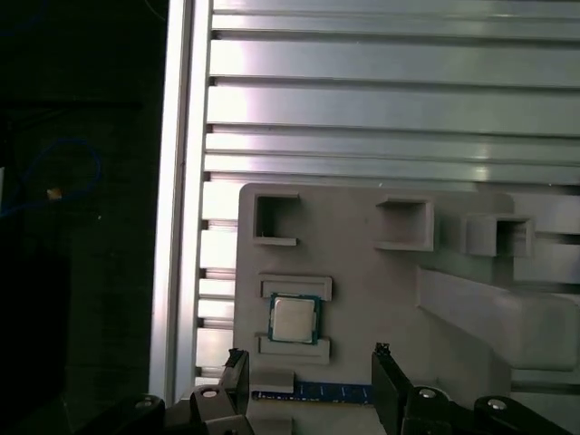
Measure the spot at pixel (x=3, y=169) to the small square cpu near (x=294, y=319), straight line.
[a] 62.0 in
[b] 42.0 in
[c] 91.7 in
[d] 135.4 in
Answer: [b] 42.0 in
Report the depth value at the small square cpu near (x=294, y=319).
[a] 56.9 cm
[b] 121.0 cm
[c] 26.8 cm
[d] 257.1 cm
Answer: [c] 26.8 cm
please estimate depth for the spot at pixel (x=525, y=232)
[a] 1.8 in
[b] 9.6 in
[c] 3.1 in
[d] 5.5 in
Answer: [b] 9.6 in
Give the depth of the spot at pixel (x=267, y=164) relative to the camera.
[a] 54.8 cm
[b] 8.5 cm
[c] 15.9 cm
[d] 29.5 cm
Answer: [d] 29.5 cm
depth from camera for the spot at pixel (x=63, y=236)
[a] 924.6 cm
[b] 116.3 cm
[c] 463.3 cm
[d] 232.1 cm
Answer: [b] 116.3 cm
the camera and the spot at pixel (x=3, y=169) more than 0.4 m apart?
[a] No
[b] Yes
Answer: [b] Yes
